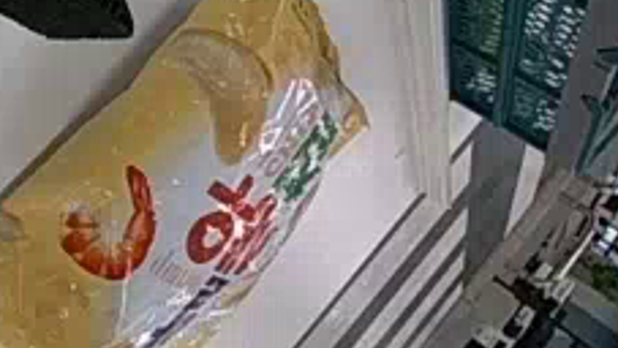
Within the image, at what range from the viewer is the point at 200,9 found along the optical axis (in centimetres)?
26.5

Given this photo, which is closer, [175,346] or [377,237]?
[175,346]

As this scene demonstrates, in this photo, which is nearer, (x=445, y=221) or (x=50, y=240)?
(x=50, y=240)

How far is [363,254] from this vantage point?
0.692 m

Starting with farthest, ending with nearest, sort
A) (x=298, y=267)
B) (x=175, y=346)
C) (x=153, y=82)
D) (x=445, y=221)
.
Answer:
(x=445, y=221) > (x=298, y=267) > (x=175, y=346) > (x=153, y=82)

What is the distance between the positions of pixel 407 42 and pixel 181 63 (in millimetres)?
248

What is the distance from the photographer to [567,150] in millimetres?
513

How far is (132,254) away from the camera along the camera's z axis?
264 millimetres

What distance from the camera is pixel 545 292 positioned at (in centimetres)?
860.4

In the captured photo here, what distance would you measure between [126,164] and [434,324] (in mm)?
6272

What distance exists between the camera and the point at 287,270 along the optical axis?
1.816 feet

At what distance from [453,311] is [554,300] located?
3039 millimetres

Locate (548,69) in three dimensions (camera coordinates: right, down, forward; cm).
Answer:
(19.1, -8.4, 46.1)

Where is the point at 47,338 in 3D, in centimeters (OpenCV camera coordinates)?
(-11.5, 7.3, 26.6)

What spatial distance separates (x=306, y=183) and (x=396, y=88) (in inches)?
8.20

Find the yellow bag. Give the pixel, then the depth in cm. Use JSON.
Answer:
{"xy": [156, 199], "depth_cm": 26.3}

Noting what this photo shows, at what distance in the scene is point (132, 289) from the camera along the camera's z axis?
268mm

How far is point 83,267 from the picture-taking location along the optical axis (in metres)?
0.267
